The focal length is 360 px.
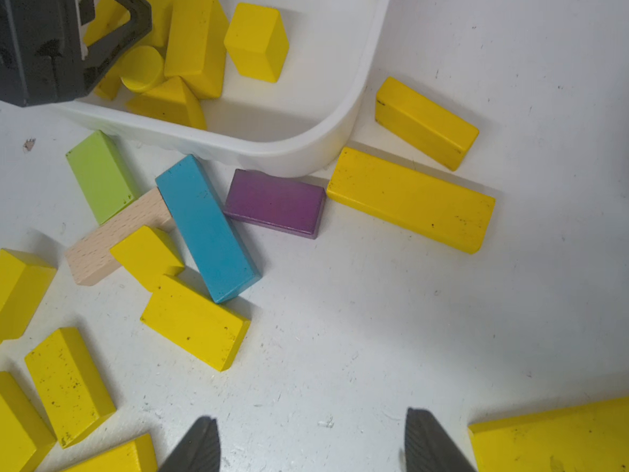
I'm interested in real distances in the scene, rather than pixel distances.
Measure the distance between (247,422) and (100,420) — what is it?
0.092 metres

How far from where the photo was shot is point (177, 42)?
0.742 ft

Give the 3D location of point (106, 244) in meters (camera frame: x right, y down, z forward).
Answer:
(-0.140, 0.005, 0.229)

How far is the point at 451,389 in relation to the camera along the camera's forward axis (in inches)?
8.22

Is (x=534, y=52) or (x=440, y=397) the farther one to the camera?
(x=534, y=52)

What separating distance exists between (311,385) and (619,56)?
27.0cm

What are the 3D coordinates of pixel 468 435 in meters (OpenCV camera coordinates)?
(0.081, 0.099, 0.204)

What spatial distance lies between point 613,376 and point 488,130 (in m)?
0.143

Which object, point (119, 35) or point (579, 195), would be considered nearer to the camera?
point (119, 35)

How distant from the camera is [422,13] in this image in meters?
0.257

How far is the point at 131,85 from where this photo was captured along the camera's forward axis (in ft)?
0.739

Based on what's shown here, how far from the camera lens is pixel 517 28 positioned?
250 millimetres

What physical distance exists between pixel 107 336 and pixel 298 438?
0.450ft

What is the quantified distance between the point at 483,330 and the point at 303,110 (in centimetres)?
16.8

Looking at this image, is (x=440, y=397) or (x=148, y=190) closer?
(x=440, y=397)

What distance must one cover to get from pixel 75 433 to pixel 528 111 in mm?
336

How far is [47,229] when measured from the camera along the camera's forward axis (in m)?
0.248

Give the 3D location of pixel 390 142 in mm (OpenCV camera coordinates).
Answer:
(49, -57, 239)

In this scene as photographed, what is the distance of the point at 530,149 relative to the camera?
0.761ft

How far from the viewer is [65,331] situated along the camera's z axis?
22.3 cm

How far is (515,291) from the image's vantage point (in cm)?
21.7
